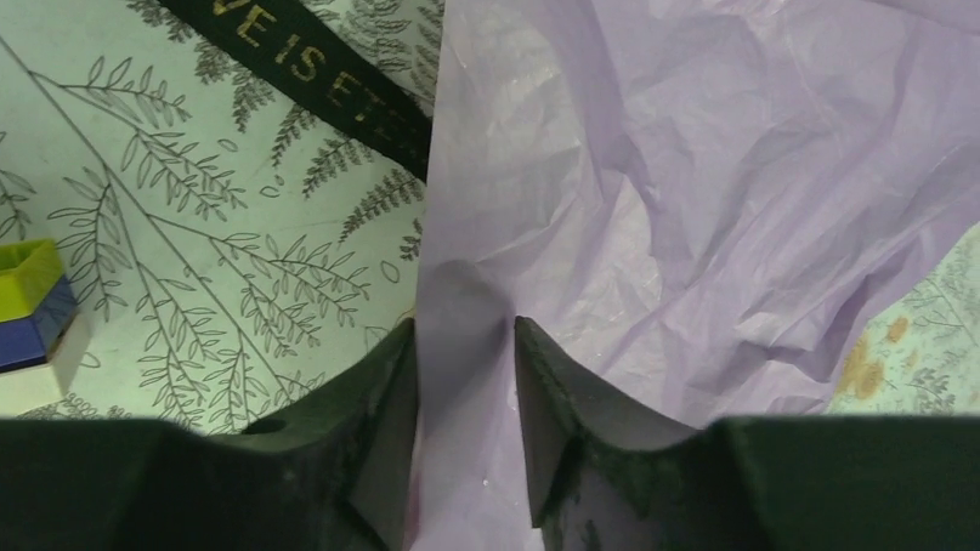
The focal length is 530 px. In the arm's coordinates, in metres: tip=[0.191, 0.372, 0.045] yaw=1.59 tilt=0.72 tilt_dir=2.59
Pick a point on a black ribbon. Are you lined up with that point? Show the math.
Black ribbon: pixel (231, 1)
Going straight down, the gripper lands at: (467, 330)
Error right in the picture ≈ -0.050 m
Error up in the picture ≈ 0.087 m
Picture right, in the arm's axes = (cos(yaw), sin(yaw)) = (cos(1.59), sin(1.59)) = (-0.019, 1.000)
Picture up, in the arm's axes = (-sin(yaw), cos(yaw)) = (-1.000, -0.019)
Move = error right * picture right + error up * picture up = -0.050 * (-0.019, 1.000) + 0.087 * (-1.000, -0.019) = (-0.086, -0.052) m
Goal = tip + move = (0.191, 0.372) + (-0.086, -0.052) = (0.105, 0.320) m
Distance to move = sqrt((-0.086)^2 + (-0.052)^2) = 0.100 m
Lined up (within 0.02 m)? 0.100 >= 0.02, so no
